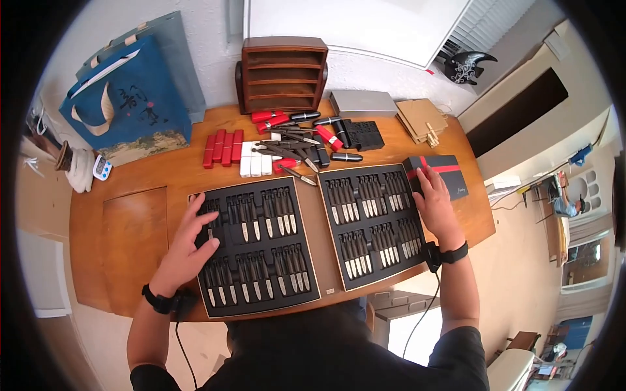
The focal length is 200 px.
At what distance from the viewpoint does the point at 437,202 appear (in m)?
0.371

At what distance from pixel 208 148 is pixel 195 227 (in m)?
0.182

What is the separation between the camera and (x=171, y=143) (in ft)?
1.133

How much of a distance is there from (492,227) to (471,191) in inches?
7.12

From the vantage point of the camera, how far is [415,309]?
66.6 centimetres

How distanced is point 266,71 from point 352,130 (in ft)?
0.796

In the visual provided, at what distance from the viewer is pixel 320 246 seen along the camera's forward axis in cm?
37.7

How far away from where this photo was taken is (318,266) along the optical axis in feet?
1.206

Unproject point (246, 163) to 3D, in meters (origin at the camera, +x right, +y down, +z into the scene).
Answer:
(-0.154, -0.079, 0.382)

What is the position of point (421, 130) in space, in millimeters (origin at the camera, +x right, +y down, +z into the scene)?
(291, -210, 516)

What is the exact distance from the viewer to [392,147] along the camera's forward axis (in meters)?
0.495

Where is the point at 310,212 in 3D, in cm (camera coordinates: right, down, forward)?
(-2.4, 2.2, 39.4)

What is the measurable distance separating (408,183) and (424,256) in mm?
178

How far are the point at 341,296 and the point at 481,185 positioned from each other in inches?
25.71

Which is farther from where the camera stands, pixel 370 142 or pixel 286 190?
pixel 370 142

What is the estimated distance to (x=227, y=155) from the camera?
14.86 inches

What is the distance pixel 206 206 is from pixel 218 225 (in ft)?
0.151

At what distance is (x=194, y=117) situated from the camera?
0.383m

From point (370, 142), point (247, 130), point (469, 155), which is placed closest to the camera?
point (247, 130)

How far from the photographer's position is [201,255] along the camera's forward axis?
276 mm

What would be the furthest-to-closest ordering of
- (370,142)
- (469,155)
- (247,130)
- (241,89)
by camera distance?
1. (469,155)
2. (370,142)
3. (247,130)
4. (241,89)

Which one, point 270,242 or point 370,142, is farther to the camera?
point 370,142
